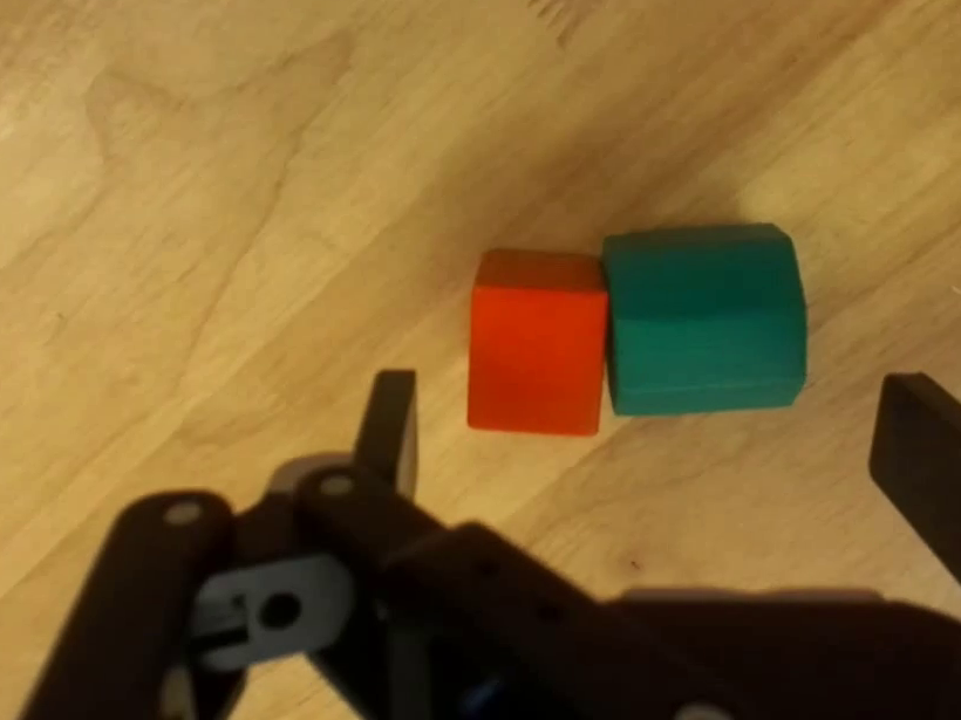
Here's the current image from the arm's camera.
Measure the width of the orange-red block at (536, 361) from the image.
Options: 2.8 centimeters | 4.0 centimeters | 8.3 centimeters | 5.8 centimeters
2.8 centimeters
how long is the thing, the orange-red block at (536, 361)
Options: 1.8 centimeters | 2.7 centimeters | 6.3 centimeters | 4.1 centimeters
4.1 centimeters
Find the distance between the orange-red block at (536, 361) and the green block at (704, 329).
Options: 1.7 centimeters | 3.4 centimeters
3.4 centimeters
